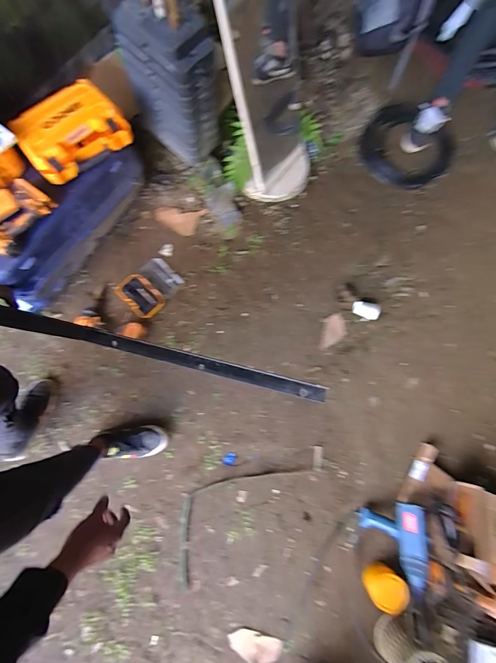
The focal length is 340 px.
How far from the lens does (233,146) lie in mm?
1400

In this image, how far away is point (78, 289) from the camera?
53.66 inches

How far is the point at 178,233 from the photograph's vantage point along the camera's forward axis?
141.8 centimetres

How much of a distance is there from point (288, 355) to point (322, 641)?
95.8 centimetres

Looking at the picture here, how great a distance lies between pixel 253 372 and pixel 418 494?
2.902ft

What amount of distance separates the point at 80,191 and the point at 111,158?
162mm

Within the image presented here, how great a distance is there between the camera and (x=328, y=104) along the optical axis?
1525mm

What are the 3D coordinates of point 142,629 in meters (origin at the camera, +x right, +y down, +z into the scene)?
(-0.339, 0.958, 1.133)

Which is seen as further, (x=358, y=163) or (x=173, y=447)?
(x=358, y=163)

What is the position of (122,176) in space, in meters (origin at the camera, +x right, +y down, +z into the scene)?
(-0.472, -0.588, 1.273)

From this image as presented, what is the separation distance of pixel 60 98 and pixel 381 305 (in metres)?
1.391

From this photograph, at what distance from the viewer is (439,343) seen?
52.51 inches

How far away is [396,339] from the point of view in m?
1.354

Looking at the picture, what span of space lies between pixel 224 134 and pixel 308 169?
15.06 inches

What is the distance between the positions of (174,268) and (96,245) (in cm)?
32.1

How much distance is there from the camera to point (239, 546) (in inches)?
47.58

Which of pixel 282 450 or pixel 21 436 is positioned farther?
pixel 282 450

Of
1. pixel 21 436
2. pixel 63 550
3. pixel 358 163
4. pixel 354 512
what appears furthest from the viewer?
pixel 358 163

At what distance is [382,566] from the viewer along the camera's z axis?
117.5cm

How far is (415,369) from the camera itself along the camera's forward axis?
131.7 centimetres

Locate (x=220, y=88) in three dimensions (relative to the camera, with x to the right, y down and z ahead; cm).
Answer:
(-11.1, -99.0, 135.1)

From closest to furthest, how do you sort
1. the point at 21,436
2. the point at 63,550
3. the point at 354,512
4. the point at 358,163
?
the point at 63,550 < the point at 21,436 < the point at 354,512 < the point at 358,163

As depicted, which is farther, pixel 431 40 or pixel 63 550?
pixel 431 40
